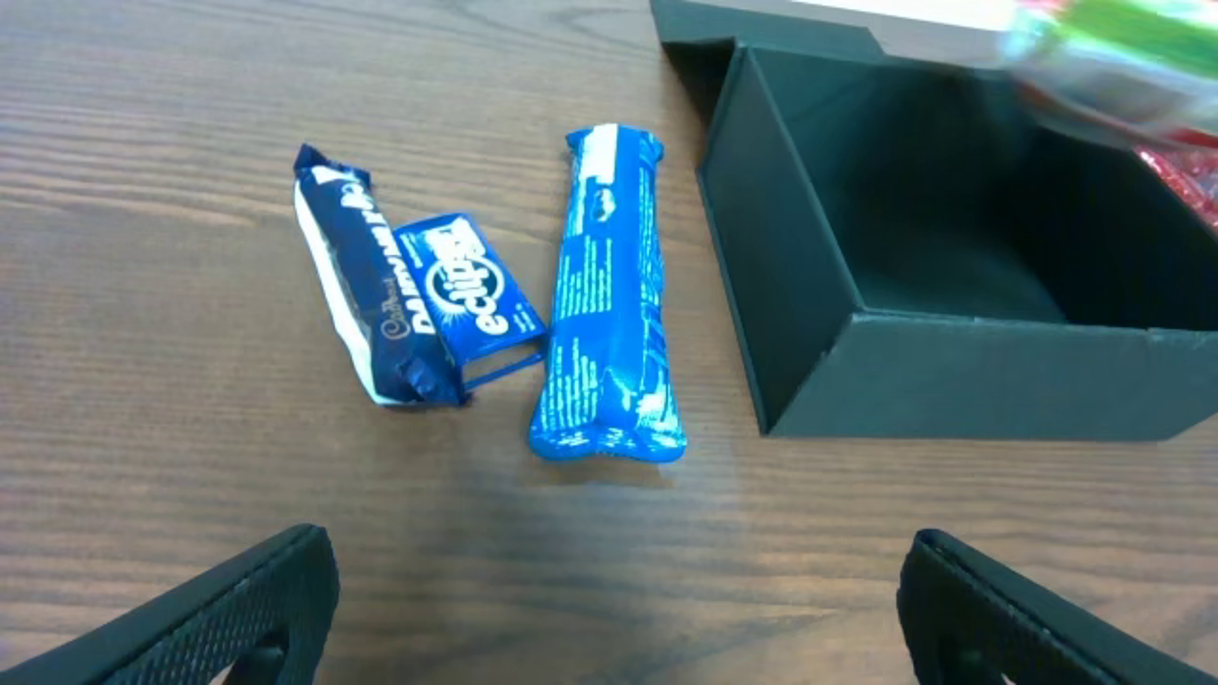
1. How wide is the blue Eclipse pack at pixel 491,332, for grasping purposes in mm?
37
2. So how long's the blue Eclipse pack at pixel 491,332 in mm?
77
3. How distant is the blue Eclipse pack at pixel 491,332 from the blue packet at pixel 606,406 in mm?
56
